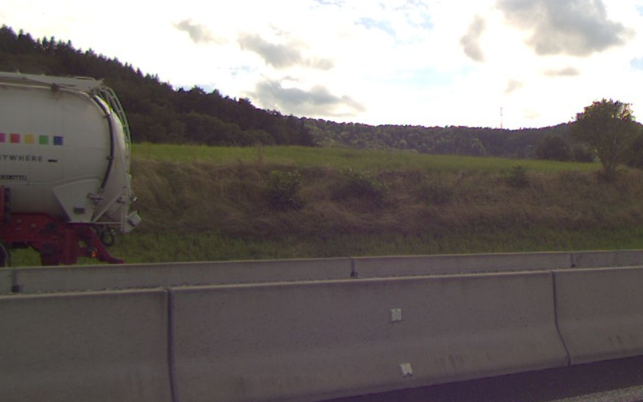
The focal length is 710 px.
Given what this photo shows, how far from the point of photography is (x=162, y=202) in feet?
45.8

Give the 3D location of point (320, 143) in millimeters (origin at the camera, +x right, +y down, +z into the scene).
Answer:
(50, -3059, 39942)

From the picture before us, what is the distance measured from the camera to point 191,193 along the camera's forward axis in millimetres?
14460

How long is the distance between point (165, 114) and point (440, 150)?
28603mm

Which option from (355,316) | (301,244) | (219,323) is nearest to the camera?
(219,323)

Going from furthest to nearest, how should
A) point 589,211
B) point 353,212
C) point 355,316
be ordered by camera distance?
point 589,211
point 353,212
point 355,316

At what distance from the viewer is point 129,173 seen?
13.5 meters

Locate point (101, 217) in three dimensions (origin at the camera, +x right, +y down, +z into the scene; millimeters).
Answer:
(-3976, 292, 13694)

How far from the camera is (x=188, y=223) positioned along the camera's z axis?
49.4 feet

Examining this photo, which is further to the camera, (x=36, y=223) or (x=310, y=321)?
(x=36, y=223)

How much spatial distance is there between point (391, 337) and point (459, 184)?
85.8 ft

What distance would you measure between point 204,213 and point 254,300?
32.5 ft

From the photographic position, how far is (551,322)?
21.2 feet

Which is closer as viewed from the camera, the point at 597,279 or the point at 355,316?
the point at 355,316

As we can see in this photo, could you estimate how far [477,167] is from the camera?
1354 inches

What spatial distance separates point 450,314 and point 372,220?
21547 mm

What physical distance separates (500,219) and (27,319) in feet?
89.2

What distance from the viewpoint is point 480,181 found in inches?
1288

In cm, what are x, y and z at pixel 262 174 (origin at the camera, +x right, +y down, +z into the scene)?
(-222, -99, 2843)

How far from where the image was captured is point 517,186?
3309cm

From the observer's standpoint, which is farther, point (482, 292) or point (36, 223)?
point (36, 223)

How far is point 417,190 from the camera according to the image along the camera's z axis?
99.2 ft

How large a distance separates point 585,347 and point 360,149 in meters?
30.8
